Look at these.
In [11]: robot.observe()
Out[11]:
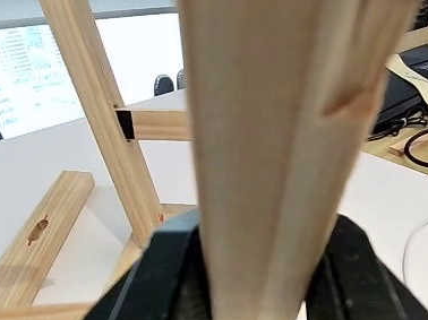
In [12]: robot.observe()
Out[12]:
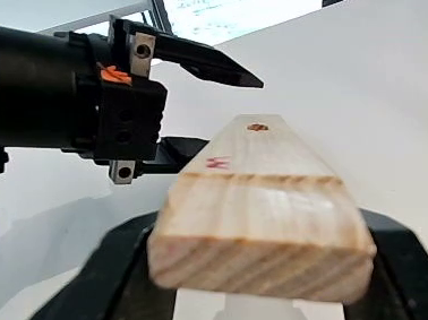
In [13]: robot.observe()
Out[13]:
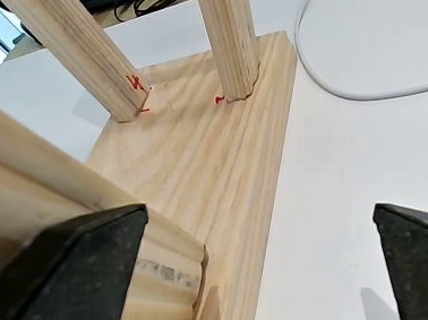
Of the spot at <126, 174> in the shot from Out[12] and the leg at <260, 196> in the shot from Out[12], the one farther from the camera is the spot at <126, 174> in the shot from Out[12].
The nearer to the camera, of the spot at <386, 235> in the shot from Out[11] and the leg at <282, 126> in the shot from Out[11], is the leg at <282, 126> in the shot from Out[11].
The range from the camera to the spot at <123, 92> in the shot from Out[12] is 0.156 m.
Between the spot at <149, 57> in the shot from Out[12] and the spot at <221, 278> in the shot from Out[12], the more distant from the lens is the spot at <149, 57> in the shot from Out[12].
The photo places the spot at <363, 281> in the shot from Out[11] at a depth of 0.057 m.
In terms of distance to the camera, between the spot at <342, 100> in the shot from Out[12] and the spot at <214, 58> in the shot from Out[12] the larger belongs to the spot at <342, 100> in the shot from Out[12].
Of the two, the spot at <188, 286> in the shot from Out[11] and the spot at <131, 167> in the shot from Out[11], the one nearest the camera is the spot at <188, 286> in the shot from Out[11].
